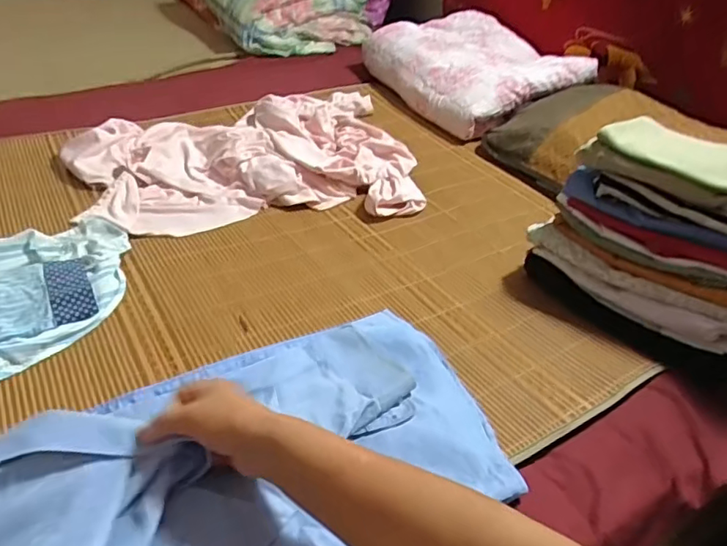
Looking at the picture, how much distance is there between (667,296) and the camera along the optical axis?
66.7 cm

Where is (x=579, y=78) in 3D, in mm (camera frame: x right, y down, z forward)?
(477, -430, 1266)

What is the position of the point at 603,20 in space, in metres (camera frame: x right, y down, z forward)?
(0.537, -0.565, 1.281)

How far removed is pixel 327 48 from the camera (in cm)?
156.1

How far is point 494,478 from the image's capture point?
0.520 meters

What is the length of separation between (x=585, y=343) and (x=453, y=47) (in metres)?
0.906

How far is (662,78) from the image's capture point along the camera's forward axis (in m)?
1.203

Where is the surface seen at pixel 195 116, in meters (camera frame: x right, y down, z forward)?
(-0.351, -0.326, 1.194)

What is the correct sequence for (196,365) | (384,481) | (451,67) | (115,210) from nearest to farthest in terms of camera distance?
(384,481) < (196,365) < (115,210) < (451,67)

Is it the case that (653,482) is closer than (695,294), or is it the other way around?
(653,482)

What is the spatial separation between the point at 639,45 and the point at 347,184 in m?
0.739

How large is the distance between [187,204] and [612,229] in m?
0.637

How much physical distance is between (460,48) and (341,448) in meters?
1.160

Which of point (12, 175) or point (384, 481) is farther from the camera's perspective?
point (12, 175)

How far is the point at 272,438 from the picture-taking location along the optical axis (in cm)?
44.6

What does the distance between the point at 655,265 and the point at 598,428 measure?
22.9 cm

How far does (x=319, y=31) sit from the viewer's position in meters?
1.577

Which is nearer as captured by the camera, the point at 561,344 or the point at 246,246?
the point at 561,344

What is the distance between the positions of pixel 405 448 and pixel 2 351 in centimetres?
43.6

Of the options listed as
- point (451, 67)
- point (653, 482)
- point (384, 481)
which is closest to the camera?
point (384, 481)

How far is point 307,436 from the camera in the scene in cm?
43.6

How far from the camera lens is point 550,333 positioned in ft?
2.348

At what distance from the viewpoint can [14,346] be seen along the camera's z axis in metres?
0.618
